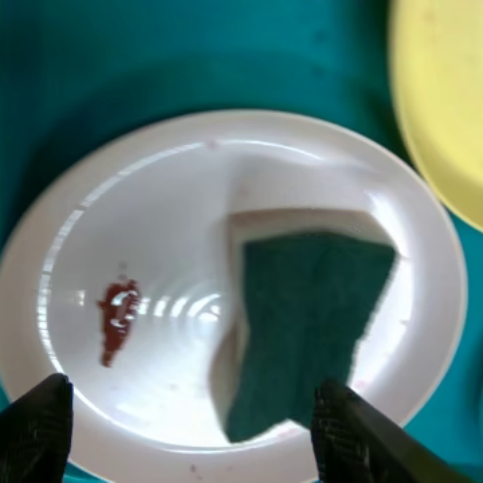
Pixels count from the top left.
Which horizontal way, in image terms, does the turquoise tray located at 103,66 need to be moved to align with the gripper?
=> Right
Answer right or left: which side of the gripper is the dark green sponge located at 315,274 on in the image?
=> Right
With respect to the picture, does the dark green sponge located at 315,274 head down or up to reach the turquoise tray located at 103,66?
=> Up
